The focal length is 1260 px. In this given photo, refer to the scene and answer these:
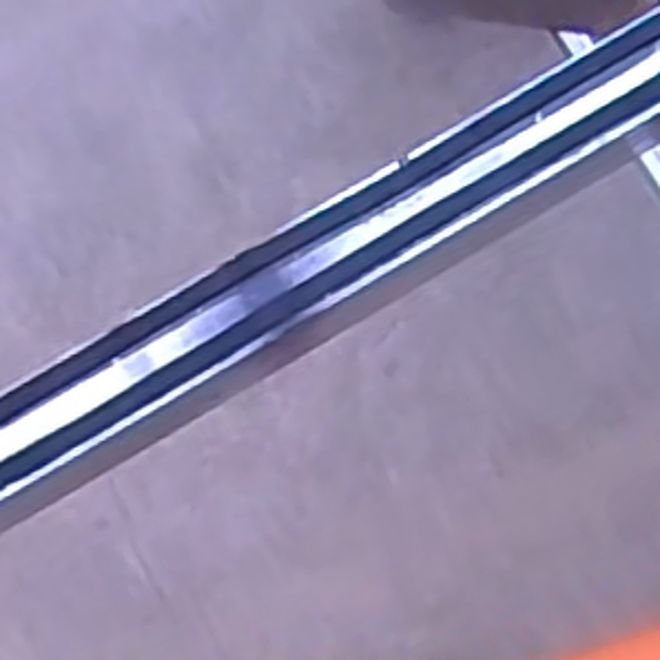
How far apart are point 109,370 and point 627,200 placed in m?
0.896

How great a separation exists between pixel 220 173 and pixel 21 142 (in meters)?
0.235

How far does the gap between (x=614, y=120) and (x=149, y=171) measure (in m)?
0.932

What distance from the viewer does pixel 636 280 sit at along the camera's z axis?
1.383 meters

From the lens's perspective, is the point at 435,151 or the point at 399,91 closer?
the point at 435,151

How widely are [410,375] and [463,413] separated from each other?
0.073 metres

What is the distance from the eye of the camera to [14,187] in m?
1.462

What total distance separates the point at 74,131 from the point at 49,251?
14.3 cm

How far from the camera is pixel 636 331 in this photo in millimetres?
1394

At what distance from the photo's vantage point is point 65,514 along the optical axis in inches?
55.14

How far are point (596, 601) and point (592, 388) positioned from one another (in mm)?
231

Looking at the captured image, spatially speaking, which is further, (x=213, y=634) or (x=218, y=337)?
(x=213, y=634)

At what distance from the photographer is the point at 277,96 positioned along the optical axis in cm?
147.3

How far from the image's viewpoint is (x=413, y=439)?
4.512 ft

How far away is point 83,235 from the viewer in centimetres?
143.9

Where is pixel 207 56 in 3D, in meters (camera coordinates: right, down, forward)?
(-0.147, -0.327, 1.491)

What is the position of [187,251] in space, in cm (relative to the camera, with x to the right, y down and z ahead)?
(-16.3, -9.0, 143.6)

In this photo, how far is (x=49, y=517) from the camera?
4.554ft

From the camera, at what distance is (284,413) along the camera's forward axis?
4.580ft

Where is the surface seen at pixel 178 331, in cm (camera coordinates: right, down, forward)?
(-7.1, 0.0, 59.1)
